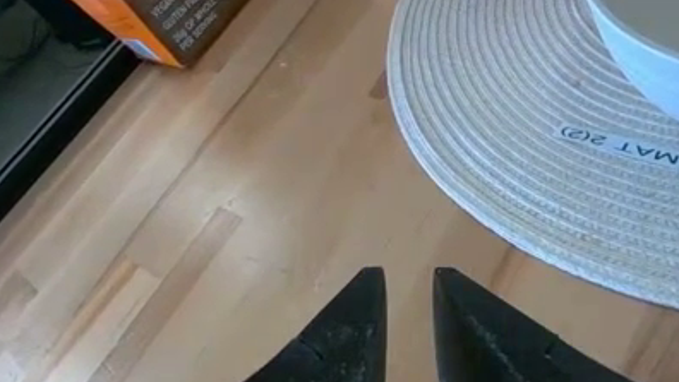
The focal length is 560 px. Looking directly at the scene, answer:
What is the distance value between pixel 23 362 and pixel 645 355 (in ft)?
1.07

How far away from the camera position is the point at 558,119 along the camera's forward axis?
0.842 ft

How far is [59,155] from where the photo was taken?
438 mm

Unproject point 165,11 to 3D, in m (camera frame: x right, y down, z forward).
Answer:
(-0.122, -0.127, 0.394)

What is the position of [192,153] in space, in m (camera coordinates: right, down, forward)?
(-0.096, -0.025, 0.367)

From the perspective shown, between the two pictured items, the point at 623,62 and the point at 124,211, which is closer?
the point at 623,62

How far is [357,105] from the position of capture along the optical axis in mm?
324

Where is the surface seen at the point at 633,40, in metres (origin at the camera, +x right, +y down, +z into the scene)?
(0.091, -0.047, 0.168)

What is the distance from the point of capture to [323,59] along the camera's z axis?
1.186ft

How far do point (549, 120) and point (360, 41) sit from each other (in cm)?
14.3

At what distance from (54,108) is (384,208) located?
0.31m

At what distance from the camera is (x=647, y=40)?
165mm

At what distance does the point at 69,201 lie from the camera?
399 mm

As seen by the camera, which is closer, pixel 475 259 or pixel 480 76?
pixel 475 259

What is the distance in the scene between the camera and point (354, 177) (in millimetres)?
295

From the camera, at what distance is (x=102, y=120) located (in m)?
0.44

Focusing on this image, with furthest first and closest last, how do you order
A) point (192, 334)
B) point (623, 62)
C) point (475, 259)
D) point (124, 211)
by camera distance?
1. point (124, 211)
2. point (192, 334)
3. point (475, 259)
4. point (623, 62)

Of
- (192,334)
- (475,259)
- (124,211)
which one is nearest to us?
(475,259)

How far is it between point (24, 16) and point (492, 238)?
11.410ft

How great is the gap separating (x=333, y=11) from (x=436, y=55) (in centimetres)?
10.4

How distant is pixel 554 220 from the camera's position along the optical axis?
23.1cm

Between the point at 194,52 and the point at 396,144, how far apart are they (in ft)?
0.66
